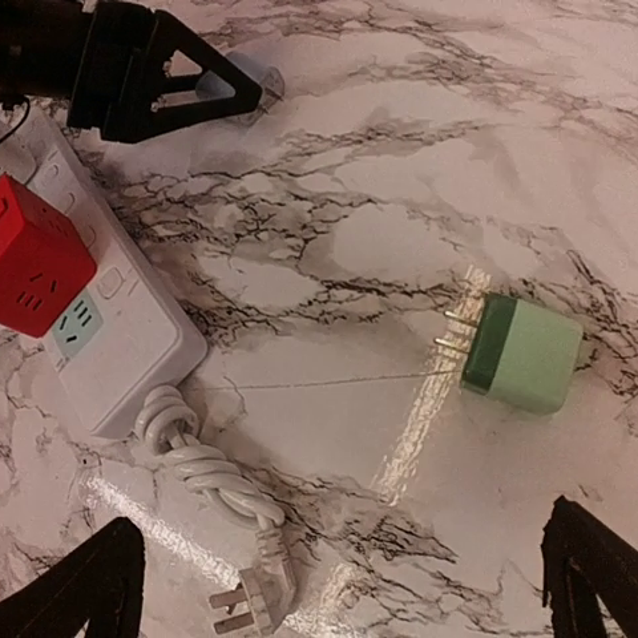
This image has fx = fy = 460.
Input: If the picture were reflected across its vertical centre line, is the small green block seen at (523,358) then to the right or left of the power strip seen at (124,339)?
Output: Left
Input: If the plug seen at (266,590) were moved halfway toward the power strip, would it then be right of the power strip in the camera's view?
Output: Yes
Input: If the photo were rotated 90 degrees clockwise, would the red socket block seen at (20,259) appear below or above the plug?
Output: Above
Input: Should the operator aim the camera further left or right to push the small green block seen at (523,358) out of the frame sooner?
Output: Left
